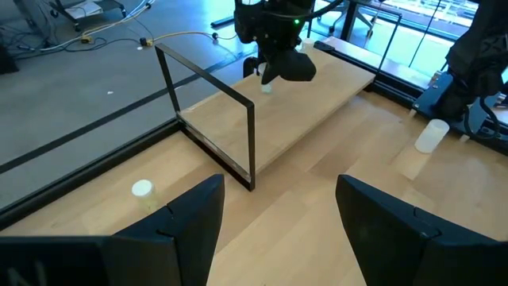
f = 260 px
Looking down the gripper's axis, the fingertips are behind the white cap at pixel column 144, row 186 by 21.4 cm.
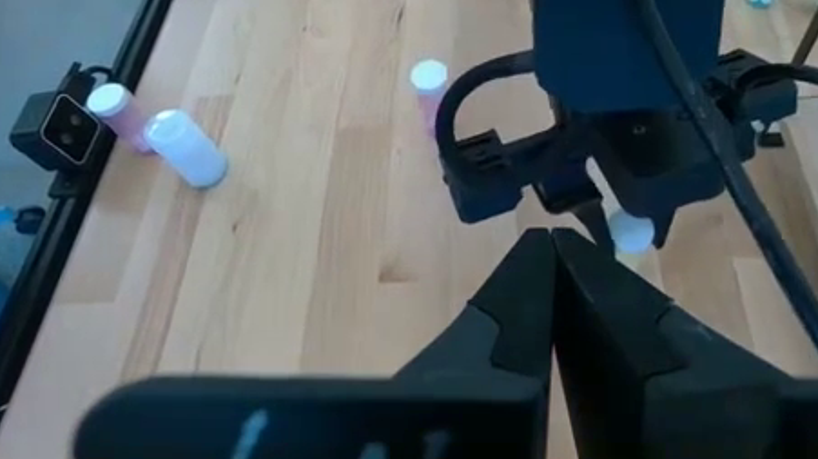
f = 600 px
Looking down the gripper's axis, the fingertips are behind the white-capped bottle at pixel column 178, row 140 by 29.3 cm.
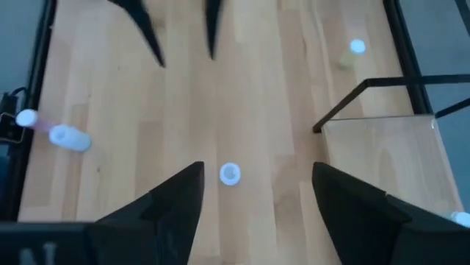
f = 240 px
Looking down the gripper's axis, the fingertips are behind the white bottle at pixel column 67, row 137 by 24.9 cm.
